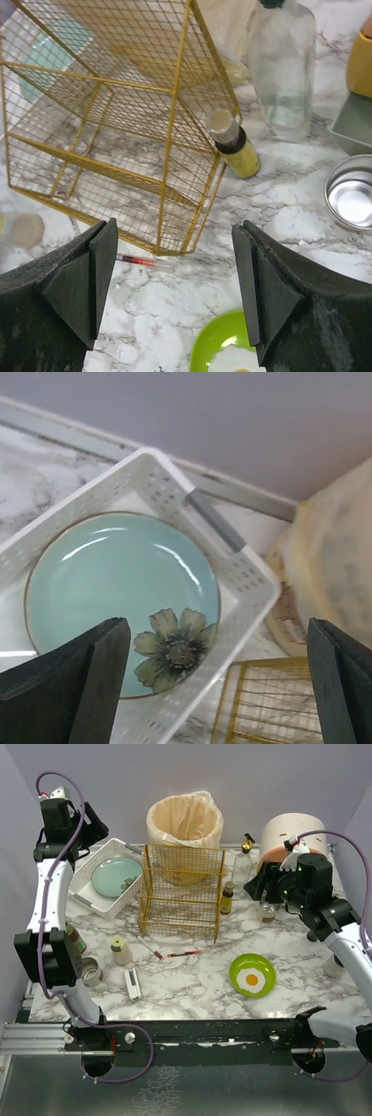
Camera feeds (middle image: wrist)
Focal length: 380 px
Say whether the pale blue-green plate @ (104, 585) is left of the gripper.

yes

Say whether the white slotted tray @ (241, 570) is left of the gripper.

no

Along the approach direction, how far must the gripper still advance to reach the white slotted tray @ (241, 570)?

204 mm

how far is the pale blue-green plate @ (104, 585) in front of gripper along the direction its pointing

173 mm

